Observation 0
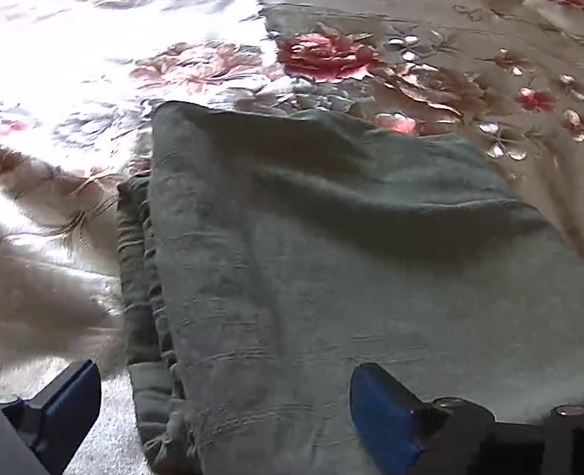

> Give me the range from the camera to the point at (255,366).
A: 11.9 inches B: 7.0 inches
B
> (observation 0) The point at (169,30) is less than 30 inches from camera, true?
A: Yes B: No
A
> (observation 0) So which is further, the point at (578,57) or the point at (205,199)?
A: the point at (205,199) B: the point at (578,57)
B
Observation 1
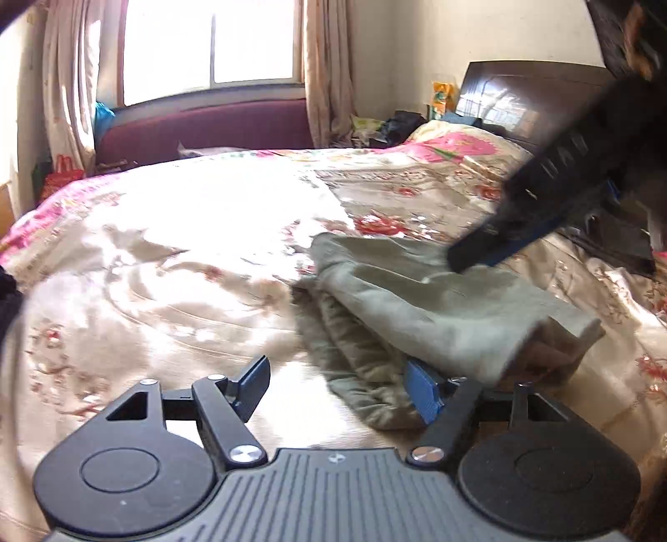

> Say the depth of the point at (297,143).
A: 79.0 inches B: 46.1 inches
A
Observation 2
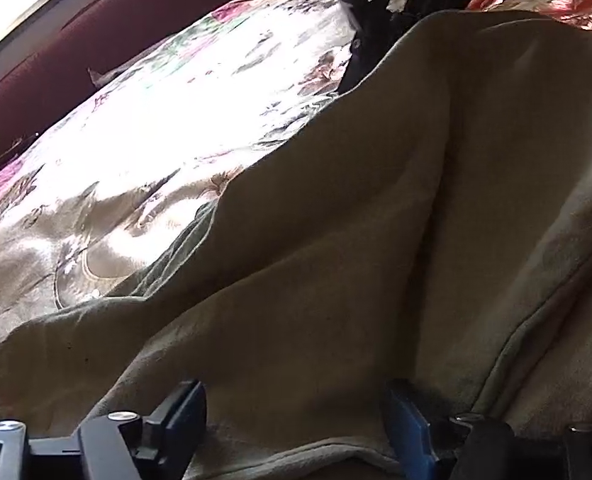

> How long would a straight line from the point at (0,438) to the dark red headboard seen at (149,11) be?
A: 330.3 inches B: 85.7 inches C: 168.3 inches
B
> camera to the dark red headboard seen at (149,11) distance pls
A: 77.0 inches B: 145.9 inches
A
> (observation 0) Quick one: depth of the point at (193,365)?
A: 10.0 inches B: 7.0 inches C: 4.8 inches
B
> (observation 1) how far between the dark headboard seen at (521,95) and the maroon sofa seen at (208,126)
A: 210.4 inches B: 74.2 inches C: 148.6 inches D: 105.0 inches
B
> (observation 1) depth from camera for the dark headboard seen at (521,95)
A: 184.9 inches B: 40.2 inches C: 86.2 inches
B
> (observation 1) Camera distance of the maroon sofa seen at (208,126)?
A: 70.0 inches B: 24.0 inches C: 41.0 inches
A
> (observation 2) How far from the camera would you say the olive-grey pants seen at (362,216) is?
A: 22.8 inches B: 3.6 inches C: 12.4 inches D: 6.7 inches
D
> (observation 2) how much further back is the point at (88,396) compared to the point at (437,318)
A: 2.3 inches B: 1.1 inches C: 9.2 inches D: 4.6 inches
B
